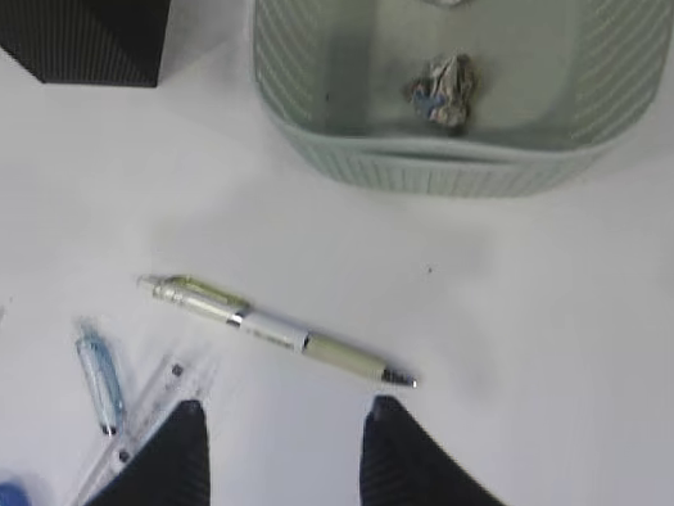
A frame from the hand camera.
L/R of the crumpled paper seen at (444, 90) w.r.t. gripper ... Right.
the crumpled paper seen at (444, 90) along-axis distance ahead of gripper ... 8.6 in.
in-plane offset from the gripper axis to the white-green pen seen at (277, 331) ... Right by 0.1 in, down by 2.9 in.
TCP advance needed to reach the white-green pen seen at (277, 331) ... 6.6 in.
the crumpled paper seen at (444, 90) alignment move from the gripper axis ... Right by 3.3 in, up by 1.2 in.
